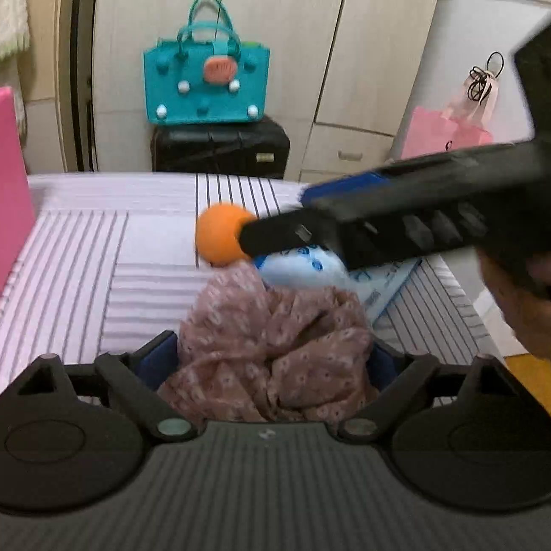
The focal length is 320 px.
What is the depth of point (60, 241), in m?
0.191
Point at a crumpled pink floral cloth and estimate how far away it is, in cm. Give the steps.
Location: (274, 339)
Edges: (177, 342), (373, 342)
Apparent size = 373 − 177 = 196 px
Actual size ≈ 7.8 cm
Depth = focal length × actual size ÷ apparent size = 320 × 7.8 ÷ 196 = 12.7 cm
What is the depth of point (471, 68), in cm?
63.9
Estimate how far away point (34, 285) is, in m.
0.160
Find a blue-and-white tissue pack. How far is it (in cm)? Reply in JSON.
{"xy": [304, 267], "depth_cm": 18.7}
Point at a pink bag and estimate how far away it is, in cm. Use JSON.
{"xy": [448, 132], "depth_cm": 70.1}
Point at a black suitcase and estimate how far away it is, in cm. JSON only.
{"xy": [219, 148], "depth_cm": 71.3}
